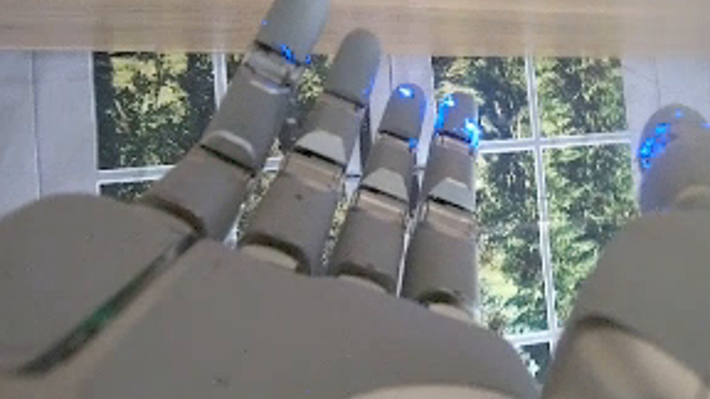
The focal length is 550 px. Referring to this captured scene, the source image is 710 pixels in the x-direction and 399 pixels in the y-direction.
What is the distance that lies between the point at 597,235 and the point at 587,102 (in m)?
0.139

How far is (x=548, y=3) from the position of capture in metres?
0.393

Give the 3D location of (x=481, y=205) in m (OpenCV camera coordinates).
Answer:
(0.139, 0.006, 0.580)

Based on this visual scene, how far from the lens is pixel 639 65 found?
23.17 inches

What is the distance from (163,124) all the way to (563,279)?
17.19 inches

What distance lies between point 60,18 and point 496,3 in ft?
1.063

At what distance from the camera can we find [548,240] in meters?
0.585

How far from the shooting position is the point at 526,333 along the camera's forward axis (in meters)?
0.586

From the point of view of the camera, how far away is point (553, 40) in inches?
19.81

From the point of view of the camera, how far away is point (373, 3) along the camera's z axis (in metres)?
0.397

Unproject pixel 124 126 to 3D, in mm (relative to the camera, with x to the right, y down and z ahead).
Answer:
(-212, -66, 559)

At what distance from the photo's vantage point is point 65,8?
0.414 metres

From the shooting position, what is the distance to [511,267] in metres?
0.583

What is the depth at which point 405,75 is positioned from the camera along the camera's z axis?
0.570 meters

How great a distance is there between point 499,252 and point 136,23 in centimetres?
39.2

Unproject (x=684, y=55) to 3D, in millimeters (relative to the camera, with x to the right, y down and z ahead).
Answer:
(379, -152, 574)

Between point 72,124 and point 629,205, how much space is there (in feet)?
1.891
